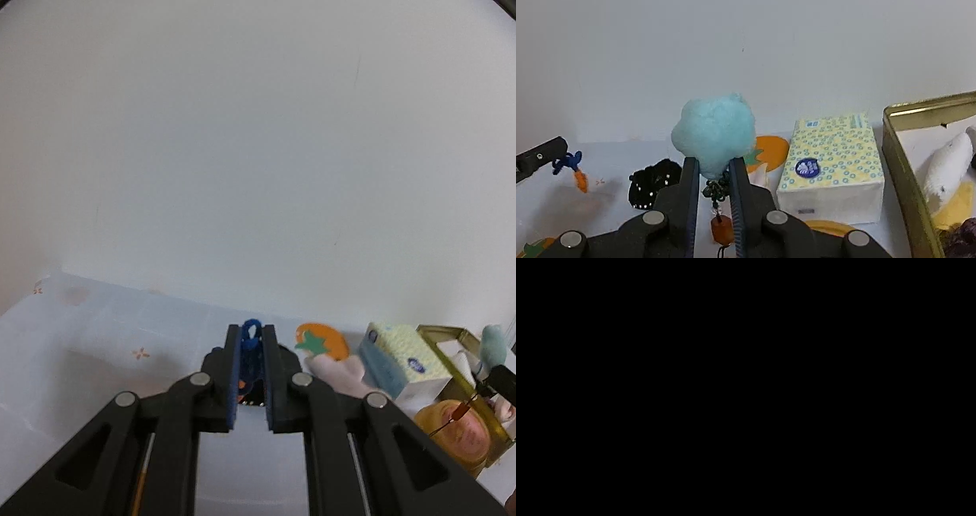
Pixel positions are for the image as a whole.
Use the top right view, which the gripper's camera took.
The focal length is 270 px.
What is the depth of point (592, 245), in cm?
6.9
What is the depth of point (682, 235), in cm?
7.7
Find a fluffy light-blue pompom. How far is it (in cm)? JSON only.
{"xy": [715, 134], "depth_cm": 11.7}
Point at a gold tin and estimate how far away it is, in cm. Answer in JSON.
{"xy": [912, 180], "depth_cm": 15.1}
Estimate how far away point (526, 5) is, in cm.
45.0
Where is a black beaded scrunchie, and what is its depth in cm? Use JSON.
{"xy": [649, 185], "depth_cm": 28.0}
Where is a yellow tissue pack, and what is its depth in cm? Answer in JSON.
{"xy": [833, 167], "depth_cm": 19.0}
